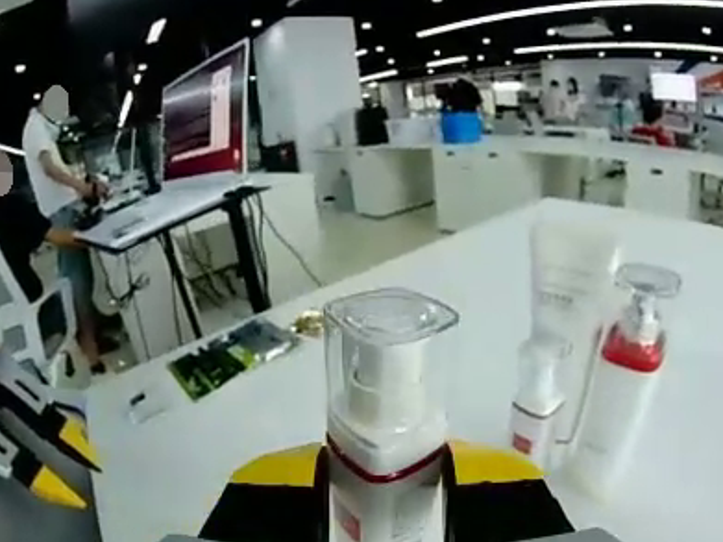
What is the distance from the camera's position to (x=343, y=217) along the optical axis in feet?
13.36

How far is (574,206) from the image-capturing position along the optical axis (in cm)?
95.3

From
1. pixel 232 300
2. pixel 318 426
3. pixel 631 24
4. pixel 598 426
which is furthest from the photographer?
pixel 631 24

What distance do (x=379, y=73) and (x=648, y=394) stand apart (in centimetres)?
581.3

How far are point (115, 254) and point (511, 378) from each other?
504 millimetres

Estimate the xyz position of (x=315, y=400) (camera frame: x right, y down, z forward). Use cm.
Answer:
(-4.8, 13.0, 37.9)

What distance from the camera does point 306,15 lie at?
13.530 ft

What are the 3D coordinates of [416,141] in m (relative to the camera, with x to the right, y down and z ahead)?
(0.478, -1.141, 3.291)

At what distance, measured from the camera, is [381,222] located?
12.240ft

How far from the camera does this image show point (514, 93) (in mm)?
5052

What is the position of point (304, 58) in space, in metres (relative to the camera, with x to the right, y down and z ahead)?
(-0.699, -2.487, 4.079)

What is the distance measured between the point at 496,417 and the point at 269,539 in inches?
11.80

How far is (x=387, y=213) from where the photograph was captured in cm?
385.7

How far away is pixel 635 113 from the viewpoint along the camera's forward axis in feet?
13.20

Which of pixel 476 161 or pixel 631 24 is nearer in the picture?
pixel 476 161

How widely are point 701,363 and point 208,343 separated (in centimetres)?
61.9

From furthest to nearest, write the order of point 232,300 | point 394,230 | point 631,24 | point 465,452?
point 631,24 → point 394,230 → point 232,300 → point 465,452

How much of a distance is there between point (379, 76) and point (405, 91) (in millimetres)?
469

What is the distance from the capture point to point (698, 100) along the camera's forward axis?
3021 millimetres

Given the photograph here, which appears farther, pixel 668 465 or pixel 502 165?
pixel 502 165

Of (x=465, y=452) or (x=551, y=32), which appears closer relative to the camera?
(x=465, y=452)

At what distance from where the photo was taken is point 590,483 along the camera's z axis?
0.21m

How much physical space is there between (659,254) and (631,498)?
568 mm
